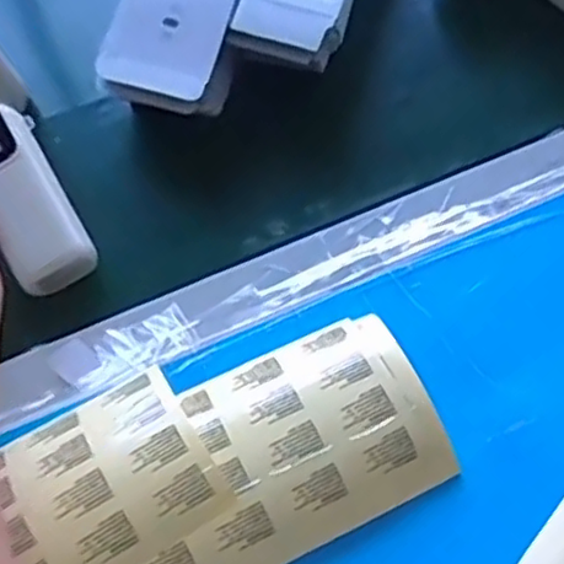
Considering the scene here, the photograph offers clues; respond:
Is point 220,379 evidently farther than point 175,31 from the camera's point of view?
No

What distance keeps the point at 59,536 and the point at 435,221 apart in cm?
25.1

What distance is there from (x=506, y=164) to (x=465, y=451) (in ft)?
0.56

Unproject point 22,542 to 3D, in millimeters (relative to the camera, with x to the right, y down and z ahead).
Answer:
(-111, 113, 338)

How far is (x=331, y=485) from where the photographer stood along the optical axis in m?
0.34

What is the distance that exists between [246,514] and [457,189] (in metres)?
0.22

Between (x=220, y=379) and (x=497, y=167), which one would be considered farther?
(x=497, y=167)

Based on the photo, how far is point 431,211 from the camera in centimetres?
43.6

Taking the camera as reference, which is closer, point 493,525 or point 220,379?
point 493,525

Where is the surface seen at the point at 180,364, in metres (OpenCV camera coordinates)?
(-0.051, 0.043, 0.402)

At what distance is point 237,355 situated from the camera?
39.9 centimetres

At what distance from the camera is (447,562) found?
34.4cm

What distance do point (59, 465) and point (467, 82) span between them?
1.083 ft

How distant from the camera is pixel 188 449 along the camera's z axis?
347mm

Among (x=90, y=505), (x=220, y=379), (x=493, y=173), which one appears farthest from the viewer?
(x=493, y=173)

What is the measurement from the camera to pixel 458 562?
34.4cm

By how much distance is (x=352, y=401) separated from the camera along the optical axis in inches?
14.06

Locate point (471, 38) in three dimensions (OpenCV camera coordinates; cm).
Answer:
(12.5, -15.9, 51.6)

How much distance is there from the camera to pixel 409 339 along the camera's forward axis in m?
0.39

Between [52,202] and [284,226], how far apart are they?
0.407 feet

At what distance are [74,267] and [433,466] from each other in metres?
0.22

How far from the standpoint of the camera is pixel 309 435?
1.152 ft

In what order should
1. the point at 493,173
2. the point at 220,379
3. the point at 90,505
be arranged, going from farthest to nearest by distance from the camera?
the point at 493,173
the point at 220,379
the point at 90,505
